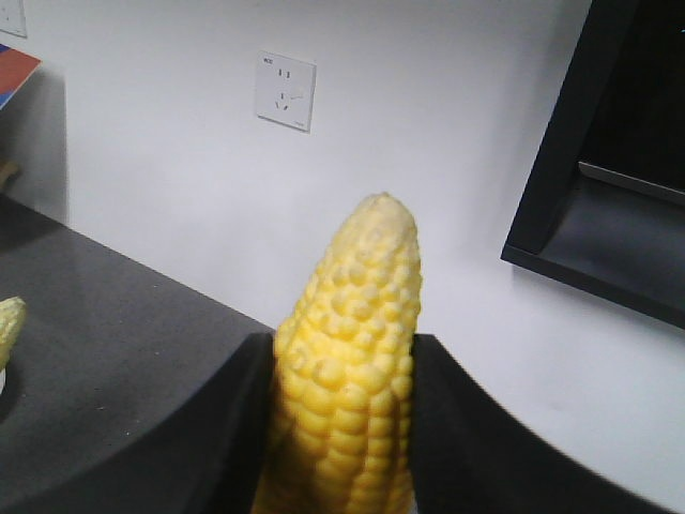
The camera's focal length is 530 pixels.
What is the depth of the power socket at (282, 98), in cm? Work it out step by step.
True span: about 8.6 cm
Edge pixels: (280, 122), (287, 57)
Span in pixels = sqrt((287 - 280)^2 + (122 - 57)^2) = 65 px
Depth = focal length * true span / span in pixels = 530 * 8.6 / 65 = 70.1 cm
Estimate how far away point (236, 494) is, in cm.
6.1
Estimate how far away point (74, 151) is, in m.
0.979
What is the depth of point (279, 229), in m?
0.817
